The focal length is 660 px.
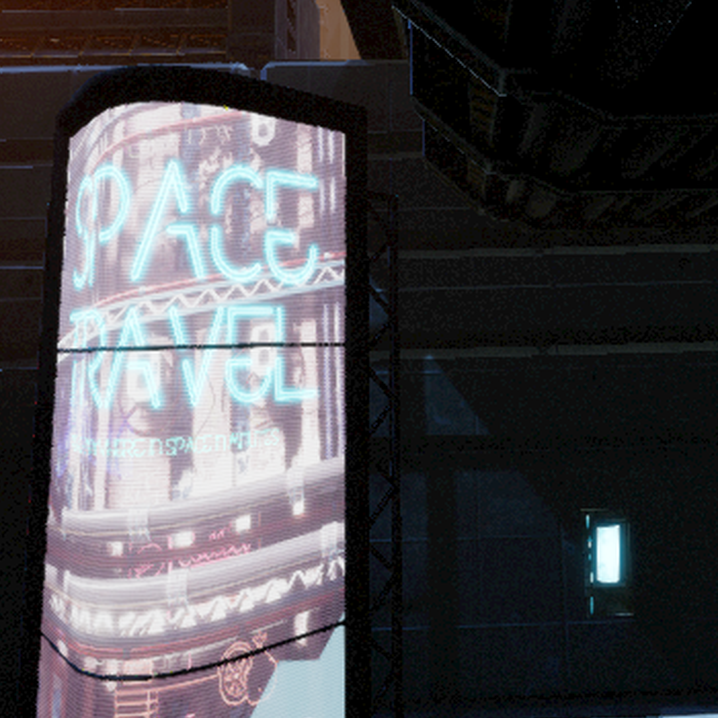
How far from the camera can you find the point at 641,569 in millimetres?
5959

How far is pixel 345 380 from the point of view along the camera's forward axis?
5.69 m

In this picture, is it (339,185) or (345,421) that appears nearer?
(345,421)

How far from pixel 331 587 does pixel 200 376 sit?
7.32 feet

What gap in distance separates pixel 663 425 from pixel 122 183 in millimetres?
5469

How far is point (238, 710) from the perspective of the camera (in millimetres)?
6768

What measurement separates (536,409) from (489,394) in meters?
0.44

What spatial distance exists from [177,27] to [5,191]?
231cm

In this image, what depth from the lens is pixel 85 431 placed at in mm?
6505

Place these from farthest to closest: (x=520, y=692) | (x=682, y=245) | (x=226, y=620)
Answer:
(x=226, y=620) > (x=520, y=692) > (x=682, y=245)

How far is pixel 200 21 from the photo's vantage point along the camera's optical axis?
6.74 metres

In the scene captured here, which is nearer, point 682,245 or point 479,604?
point 682,245

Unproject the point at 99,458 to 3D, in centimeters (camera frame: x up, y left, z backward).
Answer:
(-83, 229, -672)

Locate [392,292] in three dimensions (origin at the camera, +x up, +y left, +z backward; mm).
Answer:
(635, -333, -5991)

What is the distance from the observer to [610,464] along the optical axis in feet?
19.6

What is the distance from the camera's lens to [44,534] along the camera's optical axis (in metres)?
6.07

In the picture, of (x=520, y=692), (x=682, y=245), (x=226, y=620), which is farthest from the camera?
(x=226, y=620)

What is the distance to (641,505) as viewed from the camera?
5945 mm

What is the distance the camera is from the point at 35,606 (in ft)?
20.0

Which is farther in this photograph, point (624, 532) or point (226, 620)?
point (226, 620)

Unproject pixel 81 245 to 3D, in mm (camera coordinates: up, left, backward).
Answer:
(1124, 2530, -6554)

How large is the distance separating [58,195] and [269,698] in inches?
187

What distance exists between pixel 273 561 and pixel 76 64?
530cm
